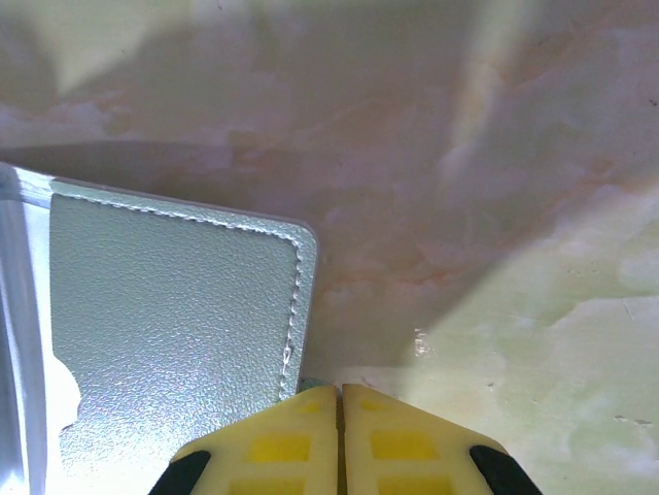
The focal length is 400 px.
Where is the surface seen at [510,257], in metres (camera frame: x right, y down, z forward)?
(0.043, 0.002, 0.096)

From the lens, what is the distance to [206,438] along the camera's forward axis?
68 mm

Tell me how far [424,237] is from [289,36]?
53 millimetres

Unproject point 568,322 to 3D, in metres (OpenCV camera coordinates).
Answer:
(0.060, 0.019, 0.101)

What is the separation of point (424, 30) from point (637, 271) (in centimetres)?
7.6

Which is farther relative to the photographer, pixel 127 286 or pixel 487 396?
pixel 487 396

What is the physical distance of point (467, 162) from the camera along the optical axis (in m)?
0.090

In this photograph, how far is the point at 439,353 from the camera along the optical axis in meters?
0.105

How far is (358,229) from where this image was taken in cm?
9.5

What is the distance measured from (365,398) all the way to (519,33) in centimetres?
8.2

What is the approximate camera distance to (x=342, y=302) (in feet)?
0.332

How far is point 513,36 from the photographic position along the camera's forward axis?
0.082 meters

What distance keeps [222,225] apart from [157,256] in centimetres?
1.5

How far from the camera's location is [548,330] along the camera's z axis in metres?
0.102

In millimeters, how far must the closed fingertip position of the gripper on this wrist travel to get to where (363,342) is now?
18

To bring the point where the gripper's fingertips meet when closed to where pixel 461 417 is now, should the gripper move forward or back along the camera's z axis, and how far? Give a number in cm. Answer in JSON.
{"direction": "forward", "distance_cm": 1.8}

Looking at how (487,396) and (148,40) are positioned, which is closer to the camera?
(148,40)

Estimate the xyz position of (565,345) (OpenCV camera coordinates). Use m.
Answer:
(0.060, 0.025, 0.103)

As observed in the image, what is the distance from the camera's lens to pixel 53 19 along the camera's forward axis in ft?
0.275

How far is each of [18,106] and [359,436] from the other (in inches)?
3.98

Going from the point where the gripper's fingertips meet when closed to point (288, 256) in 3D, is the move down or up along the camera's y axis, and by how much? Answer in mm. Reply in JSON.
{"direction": "up", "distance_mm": 35}

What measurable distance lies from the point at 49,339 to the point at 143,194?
0.149 ft

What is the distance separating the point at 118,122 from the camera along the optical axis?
90 mm

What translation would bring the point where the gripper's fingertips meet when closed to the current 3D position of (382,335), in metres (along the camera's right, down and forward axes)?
(0.011, -0.014, 0.011)
